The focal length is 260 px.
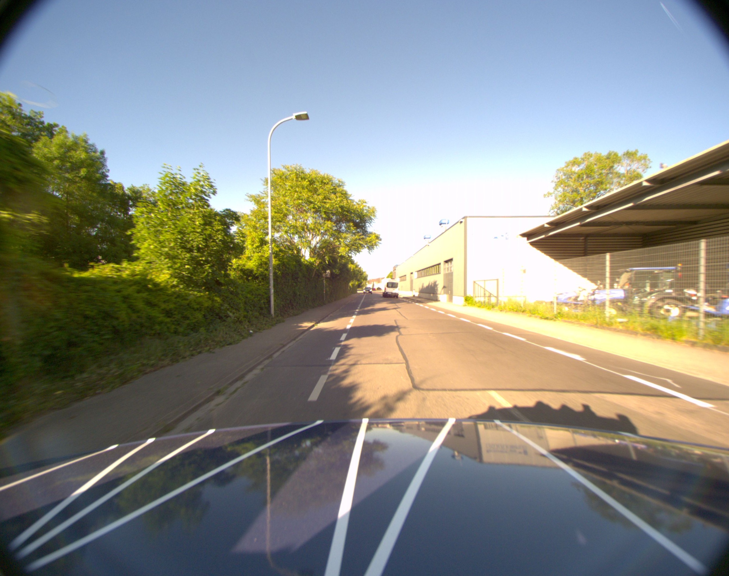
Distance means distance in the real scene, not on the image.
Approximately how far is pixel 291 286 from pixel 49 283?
10.3 metres

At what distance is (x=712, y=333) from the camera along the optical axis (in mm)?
6439

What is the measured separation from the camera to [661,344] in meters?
6.75

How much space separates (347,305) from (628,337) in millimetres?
19110

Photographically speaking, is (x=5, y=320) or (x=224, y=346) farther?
(x=224, y=346)

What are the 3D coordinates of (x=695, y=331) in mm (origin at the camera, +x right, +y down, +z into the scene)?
(8363, 1025, 6498)

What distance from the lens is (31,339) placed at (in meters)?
3.26

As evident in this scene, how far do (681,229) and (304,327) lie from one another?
828 inches

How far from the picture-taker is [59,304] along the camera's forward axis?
379cm

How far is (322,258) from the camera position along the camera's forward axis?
19467 millimetres

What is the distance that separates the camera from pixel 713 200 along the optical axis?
35.0ft

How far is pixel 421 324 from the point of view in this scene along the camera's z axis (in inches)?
405

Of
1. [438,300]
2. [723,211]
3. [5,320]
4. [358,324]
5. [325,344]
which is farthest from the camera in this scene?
[438,300]

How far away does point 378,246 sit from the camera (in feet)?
56.9

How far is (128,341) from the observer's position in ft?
15.5

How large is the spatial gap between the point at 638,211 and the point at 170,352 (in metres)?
18.2

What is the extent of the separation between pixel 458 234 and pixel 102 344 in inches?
901

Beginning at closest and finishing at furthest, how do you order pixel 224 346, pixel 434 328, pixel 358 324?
pixel 224 346, pixel 434 328, pixel 358 324

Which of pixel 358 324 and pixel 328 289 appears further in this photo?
pixel 328 289

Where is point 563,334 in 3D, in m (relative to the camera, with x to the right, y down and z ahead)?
(6.39, 1.42, 8.29)

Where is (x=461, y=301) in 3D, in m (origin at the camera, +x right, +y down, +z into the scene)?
(8.16, 0.94, 21.81)

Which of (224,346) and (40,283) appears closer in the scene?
(40,283)

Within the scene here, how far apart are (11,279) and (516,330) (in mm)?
11671
